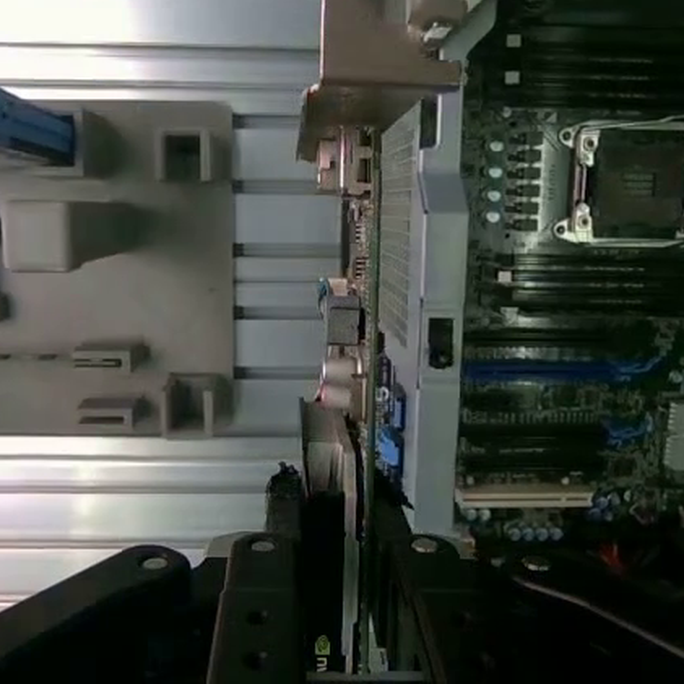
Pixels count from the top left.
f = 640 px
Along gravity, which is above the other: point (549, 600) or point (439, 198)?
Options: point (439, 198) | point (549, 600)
point (549, 600)
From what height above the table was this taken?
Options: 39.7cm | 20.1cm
39.7cm
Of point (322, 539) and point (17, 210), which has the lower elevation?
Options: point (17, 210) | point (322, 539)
point (17, 210)
